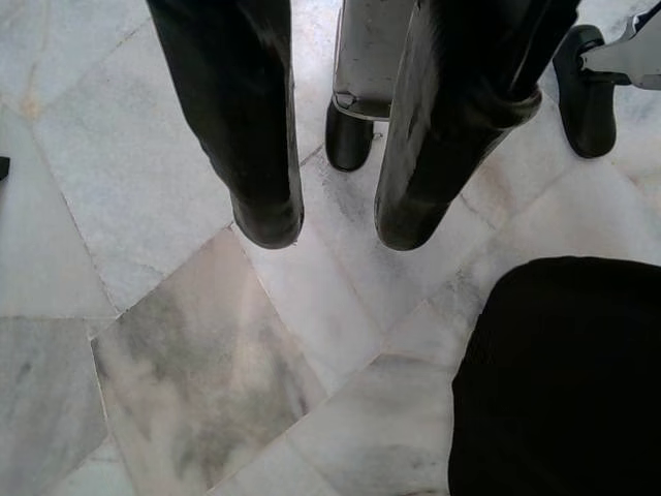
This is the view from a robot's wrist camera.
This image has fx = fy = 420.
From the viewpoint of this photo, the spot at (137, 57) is 23.9 in away.
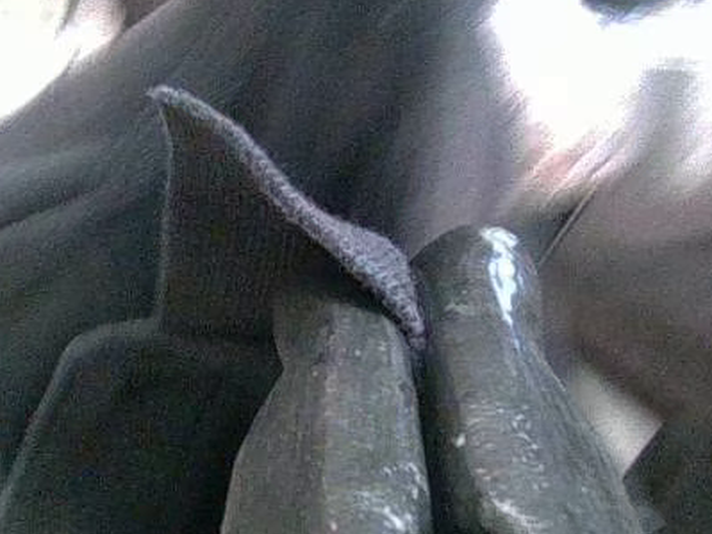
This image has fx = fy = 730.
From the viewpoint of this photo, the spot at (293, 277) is 2.9 in away.
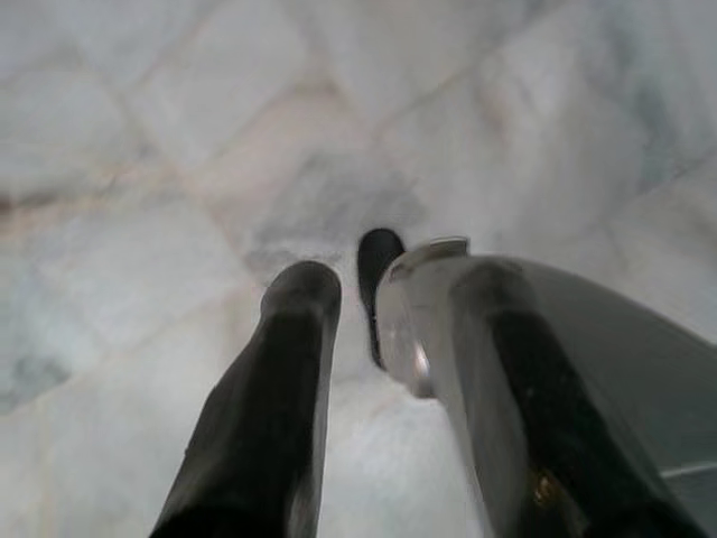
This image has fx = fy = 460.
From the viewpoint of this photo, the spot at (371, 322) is 24.2 in away.
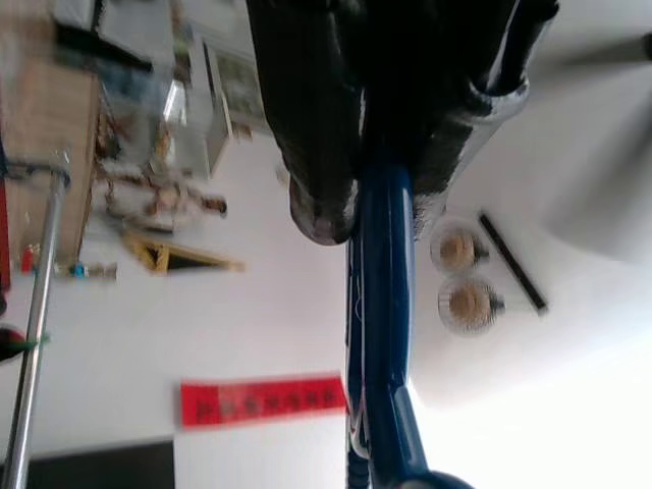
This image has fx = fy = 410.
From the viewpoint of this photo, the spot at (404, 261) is 2.7 in away.
